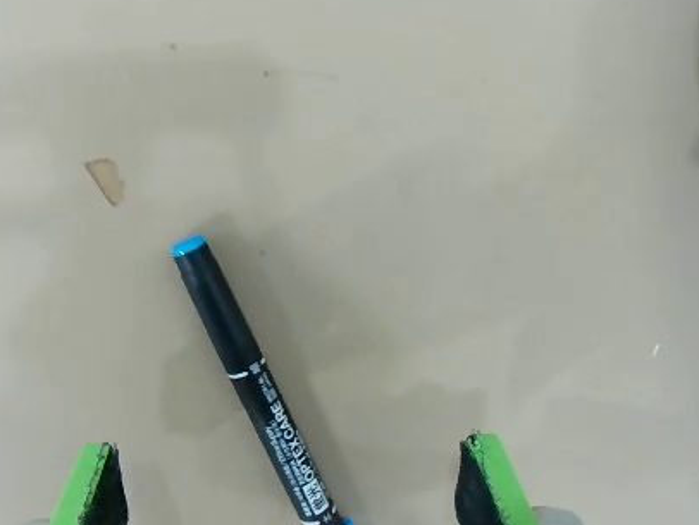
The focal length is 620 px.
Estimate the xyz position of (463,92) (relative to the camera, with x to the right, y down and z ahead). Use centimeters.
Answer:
(3.0, -4.3, 15.3)

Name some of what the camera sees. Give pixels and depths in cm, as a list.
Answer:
- dark pen (271, 422): 15.6 cm

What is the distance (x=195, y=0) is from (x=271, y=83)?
0.089 feet

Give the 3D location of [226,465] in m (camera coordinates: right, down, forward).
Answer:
(-0.034, 0.057, 0.166)

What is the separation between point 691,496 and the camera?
20.4 cm

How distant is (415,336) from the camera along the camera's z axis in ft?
0.545

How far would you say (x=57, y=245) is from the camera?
0.470ft

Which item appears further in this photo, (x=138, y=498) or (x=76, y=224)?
(x=138, y=498)

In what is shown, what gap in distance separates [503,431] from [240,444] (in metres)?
0.078

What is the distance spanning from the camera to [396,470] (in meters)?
0.176

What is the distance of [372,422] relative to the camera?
170 mm

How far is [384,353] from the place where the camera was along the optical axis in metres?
0.166

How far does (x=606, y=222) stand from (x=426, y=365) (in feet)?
0.216

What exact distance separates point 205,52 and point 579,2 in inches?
3.93

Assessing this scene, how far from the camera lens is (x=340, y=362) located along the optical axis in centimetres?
16.4

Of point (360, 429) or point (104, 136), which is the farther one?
point (360, 429)

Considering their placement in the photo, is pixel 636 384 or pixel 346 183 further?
pixel 636 384

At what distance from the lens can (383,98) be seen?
0.150 m
